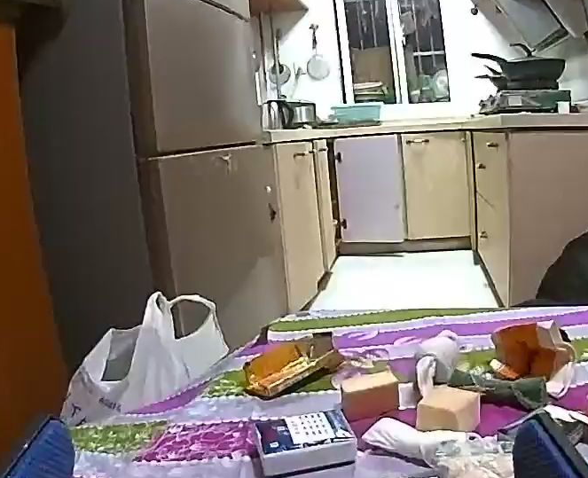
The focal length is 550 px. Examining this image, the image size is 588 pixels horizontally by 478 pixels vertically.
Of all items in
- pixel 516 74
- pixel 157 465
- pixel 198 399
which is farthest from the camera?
pixel 516 74

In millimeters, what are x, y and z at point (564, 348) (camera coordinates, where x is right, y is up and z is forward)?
(243, -96, 440)

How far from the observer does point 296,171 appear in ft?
7.256

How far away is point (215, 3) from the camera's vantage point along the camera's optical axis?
118.3 centimetres

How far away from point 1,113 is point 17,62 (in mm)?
196

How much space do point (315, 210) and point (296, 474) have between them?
224.0 cm

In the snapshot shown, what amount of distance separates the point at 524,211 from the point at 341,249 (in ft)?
5.783

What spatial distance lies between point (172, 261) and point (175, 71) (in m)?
0.373

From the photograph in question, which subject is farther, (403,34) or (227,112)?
(403,34)

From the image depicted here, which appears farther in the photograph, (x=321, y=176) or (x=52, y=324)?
(x=321, y=176)

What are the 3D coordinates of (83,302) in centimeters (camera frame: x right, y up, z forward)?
(-42.5, -12.7, 104.2)

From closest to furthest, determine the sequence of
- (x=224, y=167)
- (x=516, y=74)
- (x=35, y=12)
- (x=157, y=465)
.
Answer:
(x=157, y=465), (x=35, y=12), (x=224, y=167), (x=516, y=74)

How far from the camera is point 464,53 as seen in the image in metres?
3.421

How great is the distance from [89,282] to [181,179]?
27.6 centimetres

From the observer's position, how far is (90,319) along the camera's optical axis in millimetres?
1044

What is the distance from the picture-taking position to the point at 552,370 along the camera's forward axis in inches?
17.91

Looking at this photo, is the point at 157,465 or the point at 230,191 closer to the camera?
the point at 157,465

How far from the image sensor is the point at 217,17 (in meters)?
1.192

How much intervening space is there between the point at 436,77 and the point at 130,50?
303.9 centimetres

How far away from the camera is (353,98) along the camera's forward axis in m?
3.721

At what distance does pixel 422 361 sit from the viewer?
475mm

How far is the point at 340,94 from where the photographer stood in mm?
3652

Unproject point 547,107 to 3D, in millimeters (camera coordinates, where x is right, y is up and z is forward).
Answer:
(1070, 562, 2085)
